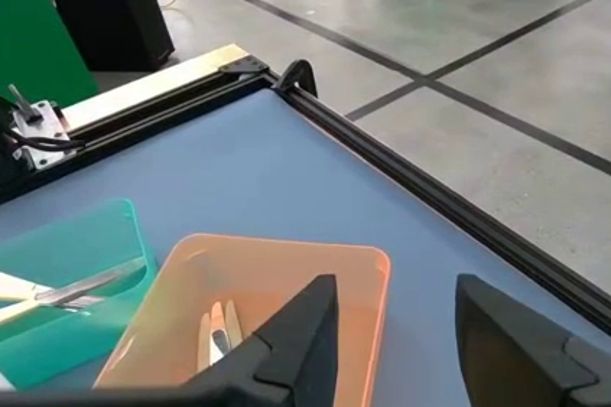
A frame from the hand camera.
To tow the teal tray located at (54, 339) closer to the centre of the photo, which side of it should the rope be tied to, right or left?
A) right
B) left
A
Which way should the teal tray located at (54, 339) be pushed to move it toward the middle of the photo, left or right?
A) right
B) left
A
